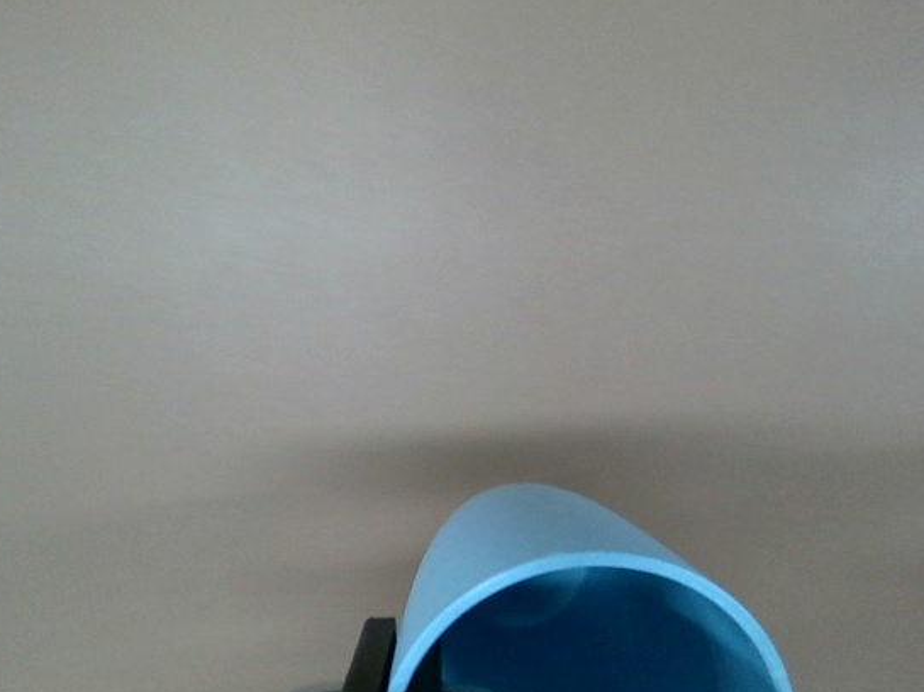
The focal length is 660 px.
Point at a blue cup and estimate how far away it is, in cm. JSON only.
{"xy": [550, 604], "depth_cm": 25.4}
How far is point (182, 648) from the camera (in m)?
0.348
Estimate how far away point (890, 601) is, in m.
0.364
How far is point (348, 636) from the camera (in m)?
0.352
